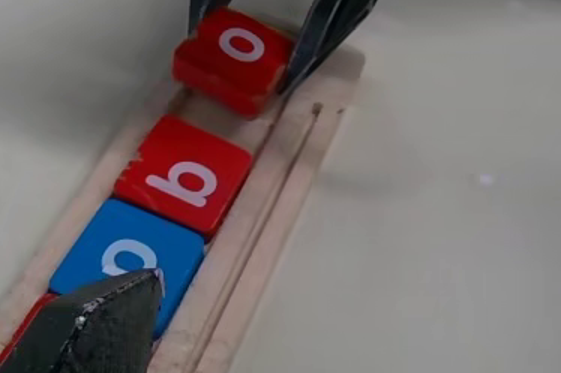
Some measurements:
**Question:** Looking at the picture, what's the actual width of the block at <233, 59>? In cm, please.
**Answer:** Around 3.1 centimeters across.

